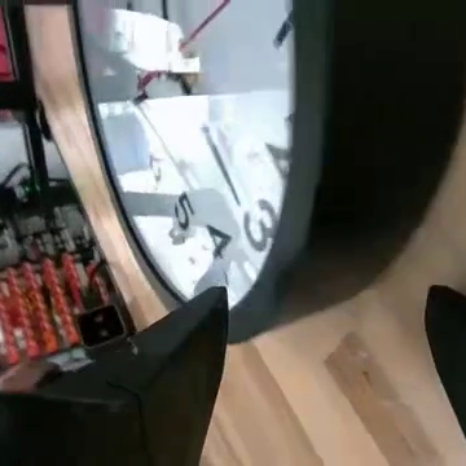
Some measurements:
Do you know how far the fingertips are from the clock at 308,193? approx. 3.7 centimetres
